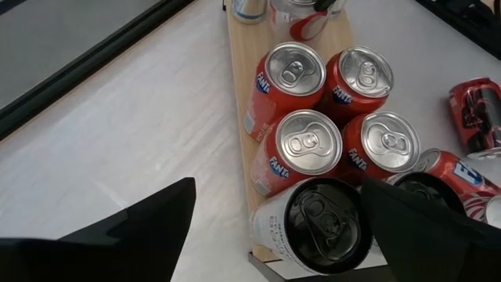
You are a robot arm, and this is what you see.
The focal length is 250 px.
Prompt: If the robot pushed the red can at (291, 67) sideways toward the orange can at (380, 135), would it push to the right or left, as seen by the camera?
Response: right

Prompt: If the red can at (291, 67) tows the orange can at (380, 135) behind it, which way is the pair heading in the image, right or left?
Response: left

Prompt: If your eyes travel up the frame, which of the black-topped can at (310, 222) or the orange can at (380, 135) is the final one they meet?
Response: the orange can

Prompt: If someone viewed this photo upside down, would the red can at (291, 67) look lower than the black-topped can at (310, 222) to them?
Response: yes

